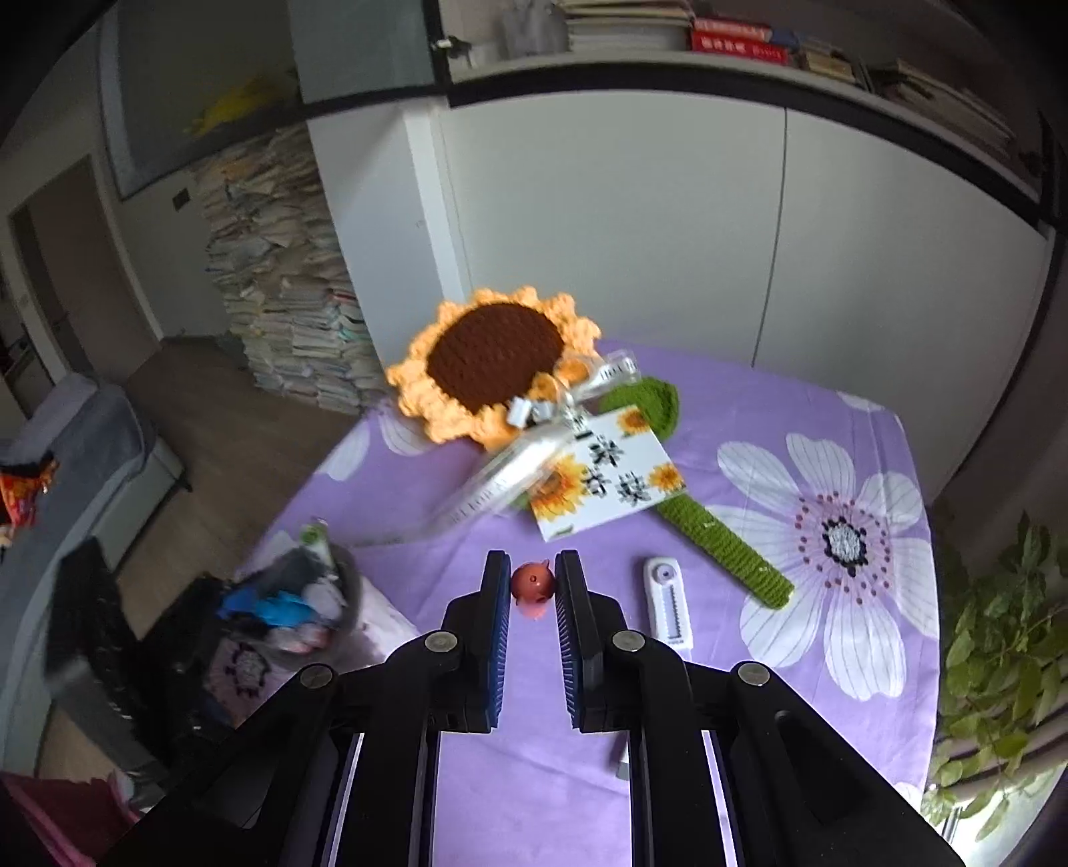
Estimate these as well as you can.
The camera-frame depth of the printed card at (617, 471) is 0.293 m.
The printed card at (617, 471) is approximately 0.105 m in width.
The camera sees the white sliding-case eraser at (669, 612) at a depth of 0.232 m.
